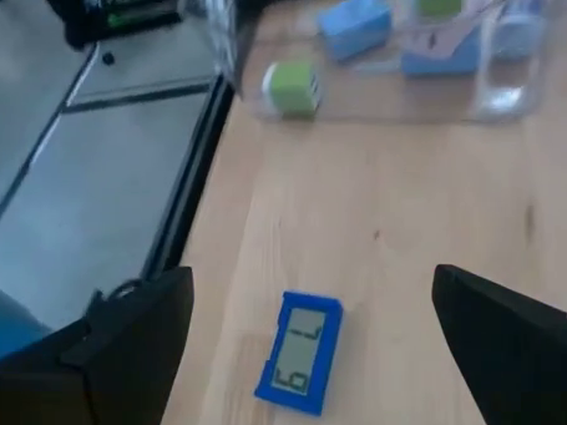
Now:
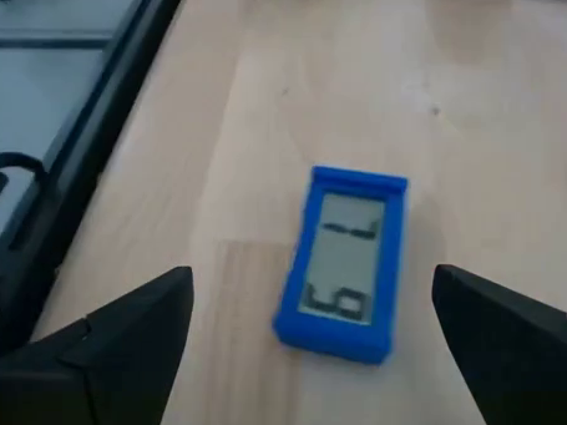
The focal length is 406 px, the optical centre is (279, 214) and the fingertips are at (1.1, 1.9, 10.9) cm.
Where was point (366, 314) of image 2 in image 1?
[305, 388]
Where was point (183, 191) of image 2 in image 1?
[218, 297]
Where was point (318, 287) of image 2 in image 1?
[282, 370]
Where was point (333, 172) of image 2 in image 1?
[296, 296]
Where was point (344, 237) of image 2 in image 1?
[300, 338]
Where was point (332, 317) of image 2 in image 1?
[288, 389]
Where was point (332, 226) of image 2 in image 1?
[293, 331]
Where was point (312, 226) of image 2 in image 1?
[282, 331]
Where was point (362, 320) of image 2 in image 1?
[303, 392]
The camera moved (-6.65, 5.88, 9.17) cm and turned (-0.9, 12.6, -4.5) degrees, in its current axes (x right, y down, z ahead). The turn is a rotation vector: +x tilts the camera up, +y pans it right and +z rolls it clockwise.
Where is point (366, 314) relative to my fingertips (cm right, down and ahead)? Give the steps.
Same point in image 1: (305, 388)
Lens distortion: small
With the camera's turn undone = (305, 388) rotated by (0.9, -12.6, 4.5) degrees = (202, 381)
Disparity in x = 202 - 366 = -164 px
Pixels from centre = 202 - 279 = -77 px
Depth = (focal length · move right - pixels from centre · move ahead) / disparity = (406 · (-6.65) - (-77) · 9.17) / (-164) = (-2699.9 - (-706.09)) / (-164) = -1993.81 / (-164) = 12.2 cm
Right of the camera = (x - centre x) · depth / focal length = (366 - 279) · 12.2 / 406 = 2.6 cm
Down from the camera = (y - centre y) · depth / focal length = (314 - 214) · 12.2 / 406 = 3.0 cm
From the fingertips = (right, down, depth) - fingertips = (2.6, 3.0, 12.2) - (1.1, 1.9, 10.9) = (1.5, 1.1, 1.3) cm
Between the fingers? maybe
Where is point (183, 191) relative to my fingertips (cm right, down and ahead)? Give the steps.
Same point in image 1: (218, 297)
Lens distortion: small
With the camera's turn undone = (218, 297) rotated by (0.9, -12.6, 4.5) degrees = (116, 286)
Disparity in y = 286 - 191 = 95 px
Pixels from centre = 286 - 214 = 72 px
Depth = (focal length · move down - pixels from centre · move ahead) / disparity = (406 · 5.88 - 72 · 9.17) / 95 = (2387.28 - 660.24) / 95 = 1727.04 / 95 = 18.2 cm
Right of the camera = (x - centre x) · depth / focal length = (183 - 279) · 18.2 / 406 = -4.3 cm
Down from the camera = (y - centre y) · depth / focal length = (191 - 214) · 18.2 / 406 = -1.0 cm
From the fingertips = (right, down, depth) - fingertips = (-4.3, -1.0, 18.2) - (1.1, 1.9, 10.9) = (-5.4, -2.9, 7.3) cm
Between the fingers? no
